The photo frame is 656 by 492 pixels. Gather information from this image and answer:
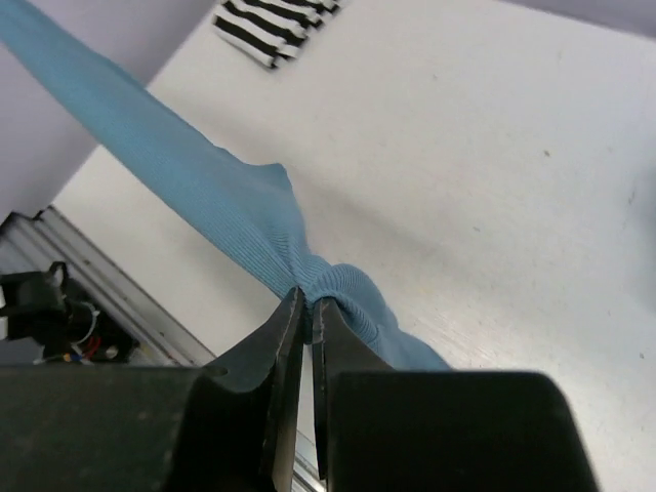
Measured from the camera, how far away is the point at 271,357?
0.082 meters

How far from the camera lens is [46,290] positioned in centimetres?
54.0

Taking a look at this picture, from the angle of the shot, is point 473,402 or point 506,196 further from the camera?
point 506,196

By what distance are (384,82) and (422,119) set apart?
0.323 feet

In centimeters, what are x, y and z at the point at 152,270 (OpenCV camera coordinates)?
(-28.5, 2.9, 64.8)

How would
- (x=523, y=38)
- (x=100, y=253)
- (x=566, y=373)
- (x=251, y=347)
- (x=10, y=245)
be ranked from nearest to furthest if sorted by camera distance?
(x=251, y=347) → (x=566, y=373) → (x=523, y=38) → (x=100, y=253) → (x=10, y=245)

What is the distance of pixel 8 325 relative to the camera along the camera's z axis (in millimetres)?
503

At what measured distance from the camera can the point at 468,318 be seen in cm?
49.2

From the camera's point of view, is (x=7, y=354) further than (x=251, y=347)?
Yes

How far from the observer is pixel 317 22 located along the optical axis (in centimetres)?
71.2

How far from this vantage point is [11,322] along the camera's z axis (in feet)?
1.647

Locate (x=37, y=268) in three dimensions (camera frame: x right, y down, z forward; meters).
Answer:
(-0.530, 0.029, 0.723)

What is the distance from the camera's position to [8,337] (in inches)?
20.31

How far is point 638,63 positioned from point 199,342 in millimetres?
723

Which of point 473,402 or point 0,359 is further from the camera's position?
point 0,359

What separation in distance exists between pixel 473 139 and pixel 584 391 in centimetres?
34.7

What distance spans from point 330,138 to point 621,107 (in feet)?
1.314

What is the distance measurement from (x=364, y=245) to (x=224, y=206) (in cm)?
38.5

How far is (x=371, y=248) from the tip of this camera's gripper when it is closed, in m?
0.413

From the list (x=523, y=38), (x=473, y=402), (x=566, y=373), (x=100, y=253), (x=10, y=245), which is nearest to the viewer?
(x=473, y=402)

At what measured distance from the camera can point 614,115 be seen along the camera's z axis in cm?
52.3

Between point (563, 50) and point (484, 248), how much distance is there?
32.6cm

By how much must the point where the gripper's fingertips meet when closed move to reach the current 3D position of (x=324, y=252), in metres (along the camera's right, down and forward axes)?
(0.001, -0.016, 0.425)

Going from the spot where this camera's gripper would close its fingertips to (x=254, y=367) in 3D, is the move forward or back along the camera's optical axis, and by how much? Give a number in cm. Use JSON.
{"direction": "back", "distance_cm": 7.4}

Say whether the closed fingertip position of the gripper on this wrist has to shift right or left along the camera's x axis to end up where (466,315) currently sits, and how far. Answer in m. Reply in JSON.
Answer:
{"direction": "right", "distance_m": 0.177}

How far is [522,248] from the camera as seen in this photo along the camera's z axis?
501 millimetres

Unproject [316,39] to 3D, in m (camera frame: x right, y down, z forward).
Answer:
(-0.022, -0.382, 0.717)
